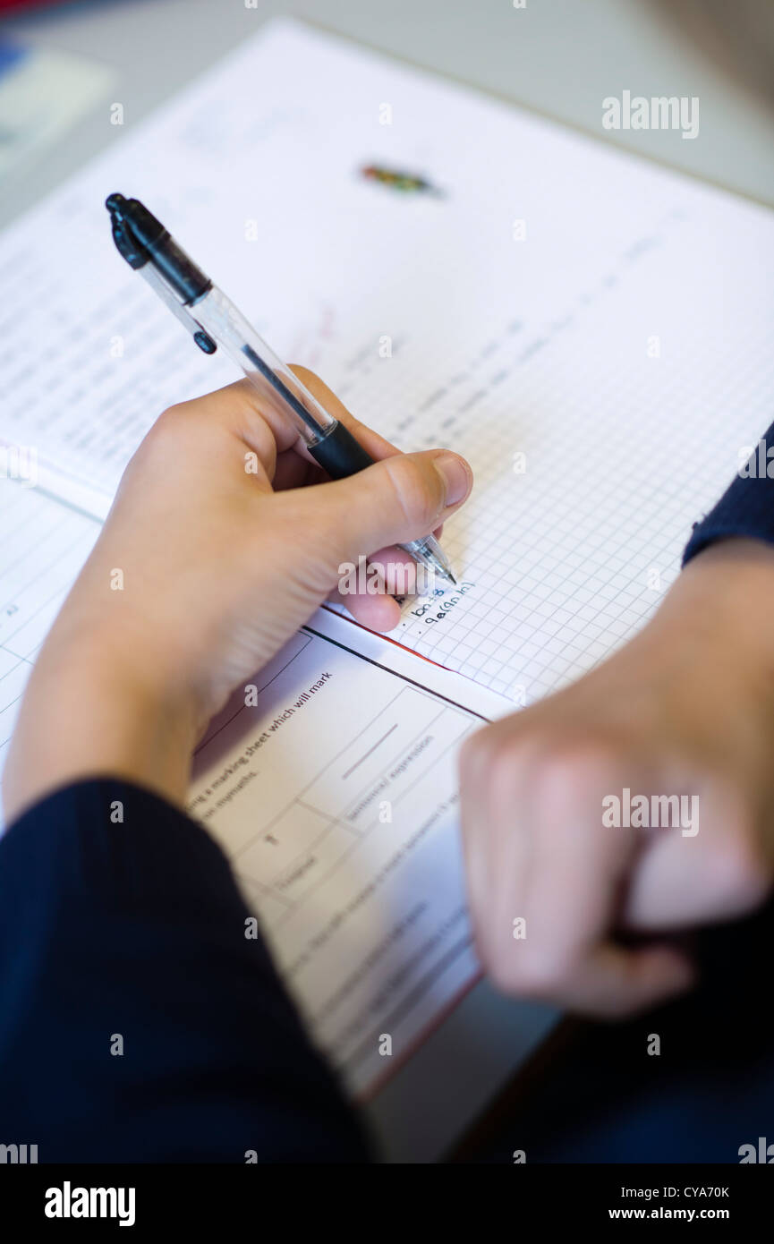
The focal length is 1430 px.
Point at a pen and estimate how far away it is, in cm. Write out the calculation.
Pixel: (242, 351)
Endpoints: (105, 201), (455, 583)
Apparent span = √((455 - 105)² + (583 - 201)²) = 518 px
Actual span ≈ 12.9 cm
Depth = focal length × actual span / apparent span = 1430 × 12.9 / 518 = 35.6 cm
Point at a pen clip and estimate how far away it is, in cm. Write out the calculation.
Pixel: (177, 308)
Endpoints: (143, 264), (213, 353)
Apparent span = √((213 - 143)² + (353 - 264)²) = 113 px
Actual span ≈ 2.8 cm
Depth = focal length × actual span / apparent span = 1430 × 2.8 / 113 = 35.4 cm
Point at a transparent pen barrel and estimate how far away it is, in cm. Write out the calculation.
Pixel: (261, 366)
Endpoints: (200, 297), (324, 436)
Apparent span = √((324 - 200)² + (436 - 297)²) = 186 px
Actual span ≈ 4.7 cm
Depth = focal length × actual span / apparent span = 1430 × 4.7 / 186 = 36.1 cm
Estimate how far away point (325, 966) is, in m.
0.31
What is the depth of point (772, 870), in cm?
28.7
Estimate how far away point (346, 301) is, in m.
0.46
